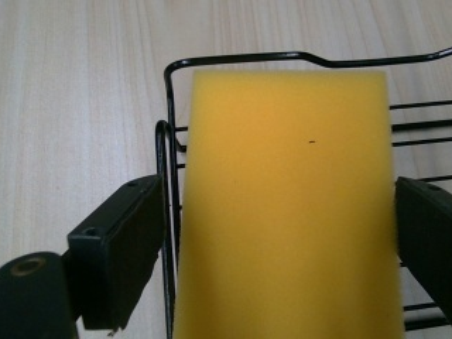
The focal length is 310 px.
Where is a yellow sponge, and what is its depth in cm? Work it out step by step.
Position in the image: (290, 266)
Edge pixels: (184, 204), (391, 204)
Size in pixels = 391 - 184 = 207 px
Real size ≈ 5.8 cm
Depth = focal length × real size / size in pixels = 310 × 5.8 / 207 = 8.7 cm
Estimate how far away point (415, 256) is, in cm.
8.2
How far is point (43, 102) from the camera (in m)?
0.178
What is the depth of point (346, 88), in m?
0.085
